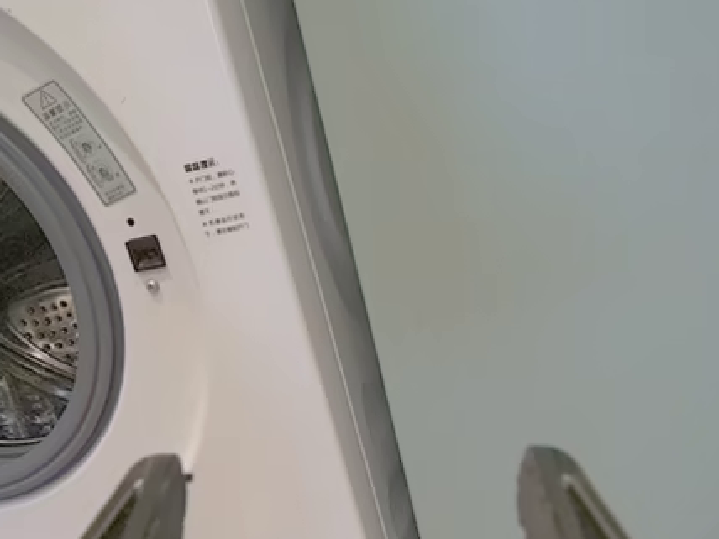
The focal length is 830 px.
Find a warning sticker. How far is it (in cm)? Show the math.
Pixel: (51, 104)
Endpoints: (38, 89), (124, 196)
Apparent span = √((124 − 38)² + (196 − 89)²) = 137 px
Physical span ≈ 8.3 cm
Distance from the camera = focal length × physical span / apparent span = 830 × 8.3 / 137 = 50.3 cm
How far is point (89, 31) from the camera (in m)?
0.475
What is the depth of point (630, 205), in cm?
49.3
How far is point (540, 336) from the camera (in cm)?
53.3
